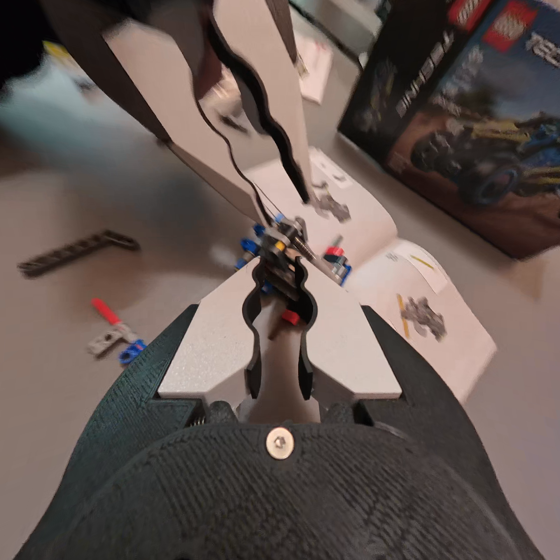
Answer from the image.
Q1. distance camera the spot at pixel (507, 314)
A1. About 0.233 meters

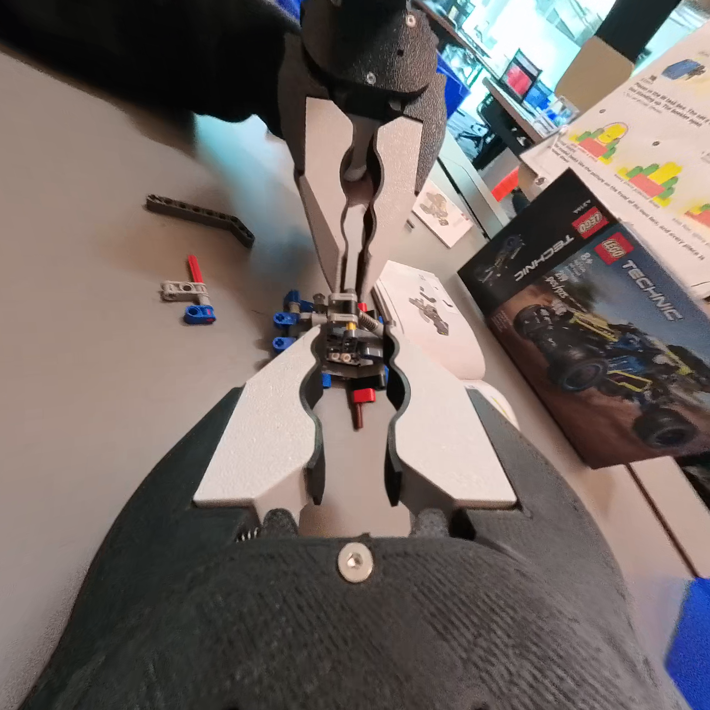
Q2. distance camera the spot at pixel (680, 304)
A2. About 0.233 meters

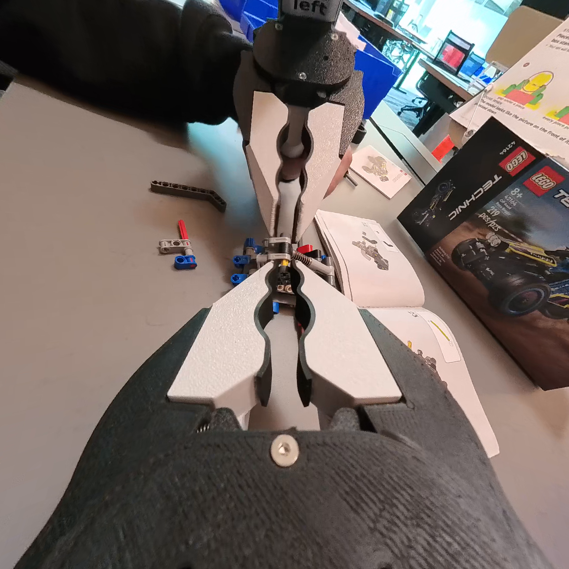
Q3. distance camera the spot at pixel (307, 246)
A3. About 0.201 meters

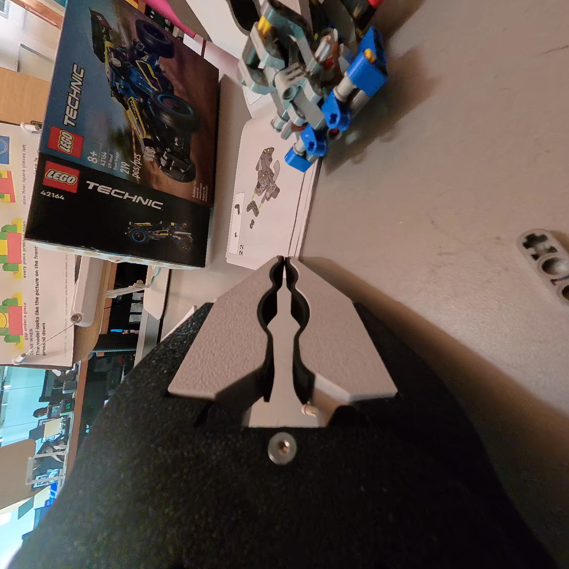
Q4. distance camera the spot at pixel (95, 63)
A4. About 0.214 meters

